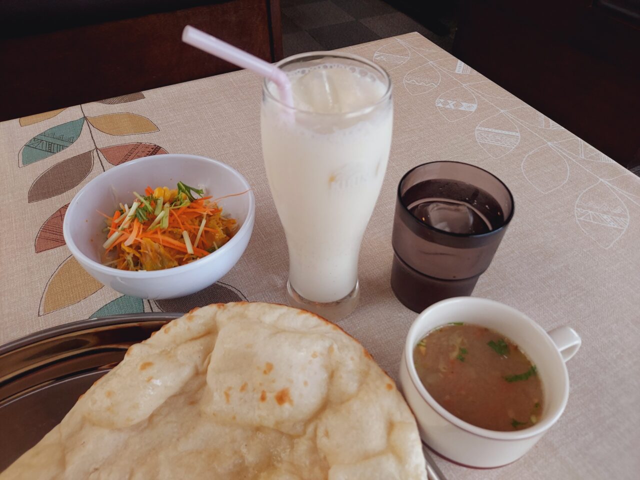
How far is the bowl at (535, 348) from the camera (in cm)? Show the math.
Opposite edges: (400, 382), (569, 382)
Real span ≈ 10.0 cm
Span in pixels = 569 − 400 = 169 px
Focal length ≈ 460 px
Depth = focal length × real span / span in pixels = 460 × 10.0 / 169 = 27.2 cm
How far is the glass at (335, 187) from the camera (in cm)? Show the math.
Opposite edges: (326, 51), (326, 319)
Real span ≈ 16.6 cm
Span in pixels = 319 − 51 = 268 px
Depth = focal length × real span / span in pixels = 460 × 16.6 / 268 = 28.5 cm
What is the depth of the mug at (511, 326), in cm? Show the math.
Opposite edges: (399, 384), (570, 385)
Real span ≈ 10.1 cm
Span in pixels = √((570 − 399)² + (385 − 384)²) = 171 px
Depth = focal length × real span / span in pixels = 460 × 10.1 / 171 = 27.2 cm
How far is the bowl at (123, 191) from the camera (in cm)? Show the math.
Opposite edges: (63, 226), (254, 226)
Real span ≈ 14.1 cm
Span in pixels = 254 − 63 = 191 px
Depth = focal length × real span / span in pixels = 460 × 14.1 / 191 = 34.0 cm
